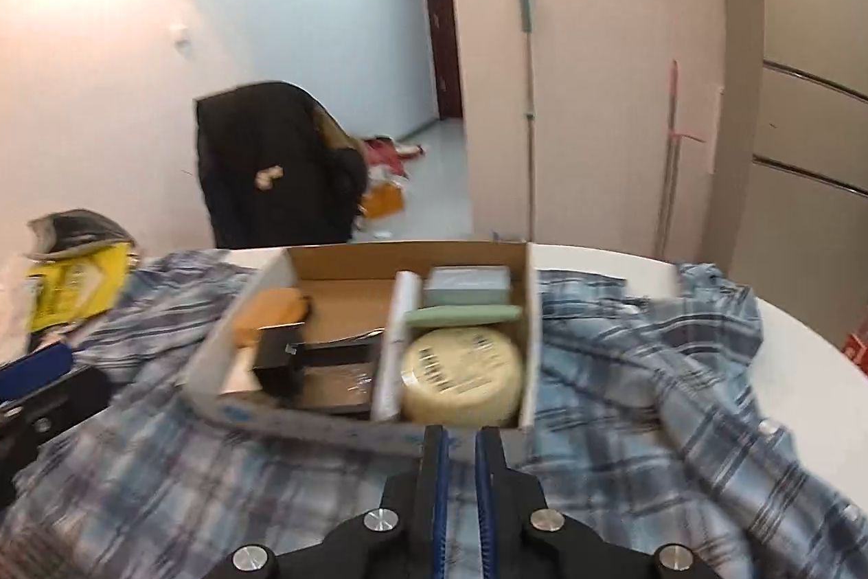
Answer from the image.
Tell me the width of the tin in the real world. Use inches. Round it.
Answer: 3 in
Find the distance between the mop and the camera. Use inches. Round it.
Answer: 53 in
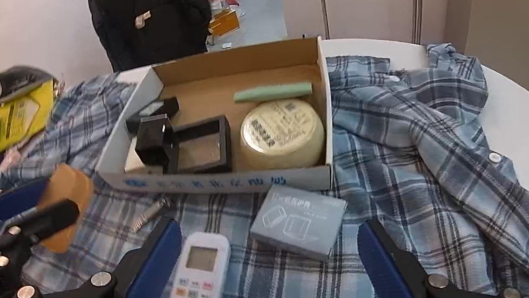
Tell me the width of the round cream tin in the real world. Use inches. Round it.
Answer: 3 in
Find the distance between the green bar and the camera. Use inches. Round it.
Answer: 10 in
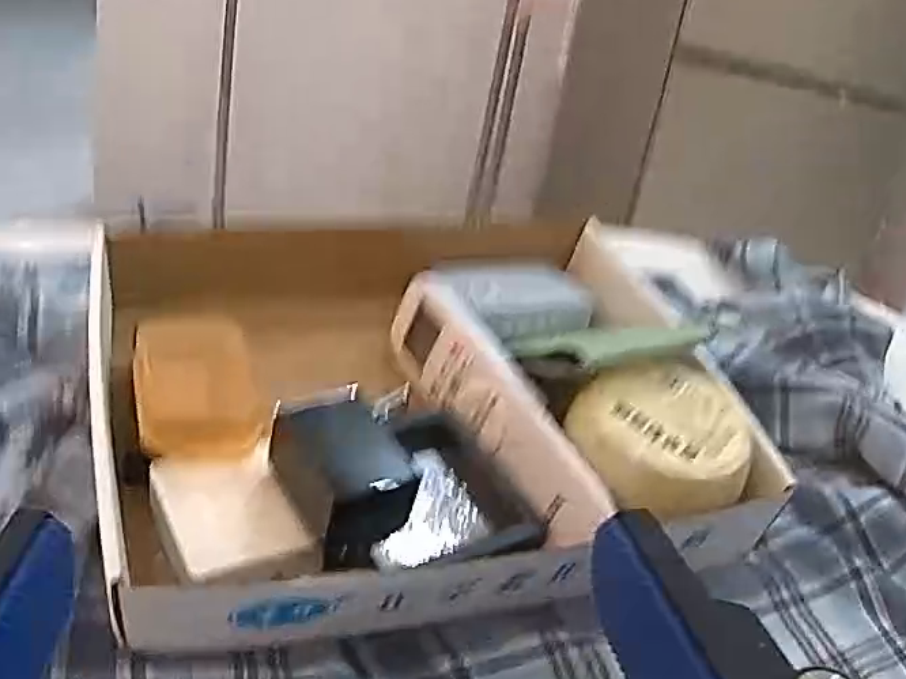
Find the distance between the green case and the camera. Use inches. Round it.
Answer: 12 in
